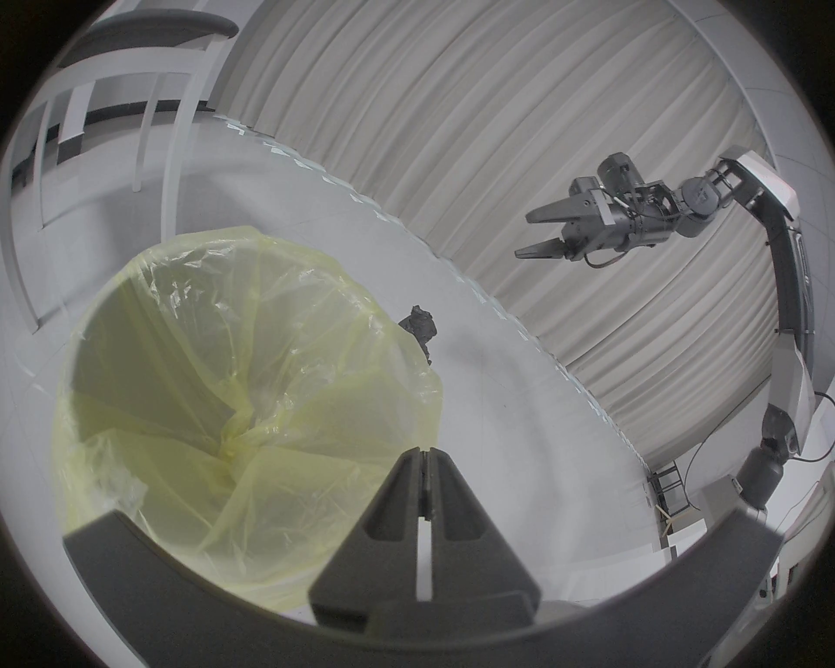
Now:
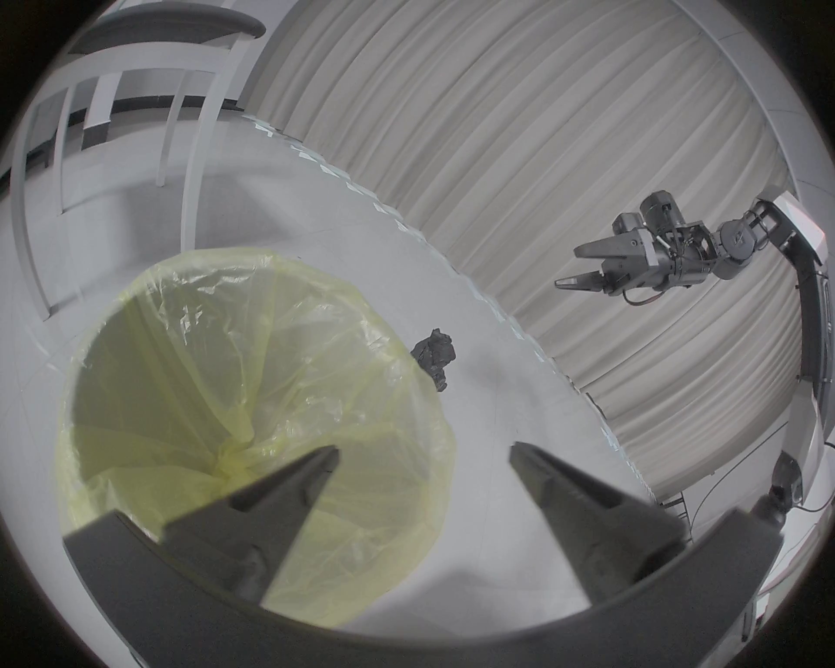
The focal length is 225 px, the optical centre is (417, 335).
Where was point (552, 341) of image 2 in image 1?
[535, 319]
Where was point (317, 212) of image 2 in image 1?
[293, 205]
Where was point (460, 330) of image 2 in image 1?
[442, 311]
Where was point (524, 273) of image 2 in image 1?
[502, 255]
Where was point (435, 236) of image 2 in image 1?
[413, 223]
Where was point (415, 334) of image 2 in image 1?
[396, 315]
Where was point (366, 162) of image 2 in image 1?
[340, 154]
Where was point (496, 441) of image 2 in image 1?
[485, 417]
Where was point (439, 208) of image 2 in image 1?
[415, 195]
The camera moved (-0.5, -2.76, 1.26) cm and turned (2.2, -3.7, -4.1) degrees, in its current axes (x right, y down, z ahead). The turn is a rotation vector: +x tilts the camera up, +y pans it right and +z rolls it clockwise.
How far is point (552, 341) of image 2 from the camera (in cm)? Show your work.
Match in image 1: (535, 319)
Lens distortion: too large to triangulate
Depth by eye ≈ 128.8 cm
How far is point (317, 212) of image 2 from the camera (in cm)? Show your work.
Match in image 1: (293, 205)
Lens distortion: too large to triangulate
Depth by eye ≈ 73.4 cm
